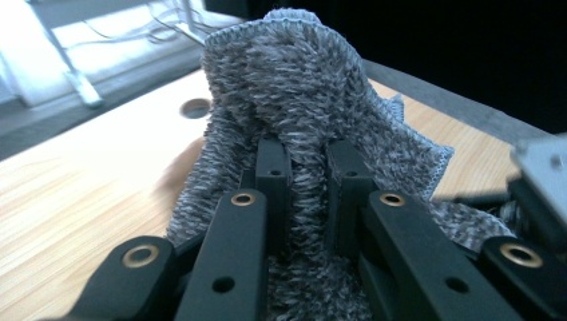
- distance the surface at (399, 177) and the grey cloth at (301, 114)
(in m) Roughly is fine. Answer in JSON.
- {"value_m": 0.05}
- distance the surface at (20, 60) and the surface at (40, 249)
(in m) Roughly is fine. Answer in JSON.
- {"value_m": 1.95}
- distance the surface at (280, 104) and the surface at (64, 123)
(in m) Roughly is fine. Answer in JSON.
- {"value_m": 1.59}
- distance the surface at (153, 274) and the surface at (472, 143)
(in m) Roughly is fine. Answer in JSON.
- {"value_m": 0.43}
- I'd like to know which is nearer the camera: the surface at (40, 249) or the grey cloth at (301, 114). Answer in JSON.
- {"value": "grey cloth at (301, 114)"}
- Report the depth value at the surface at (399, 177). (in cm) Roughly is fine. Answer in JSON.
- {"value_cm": 12}
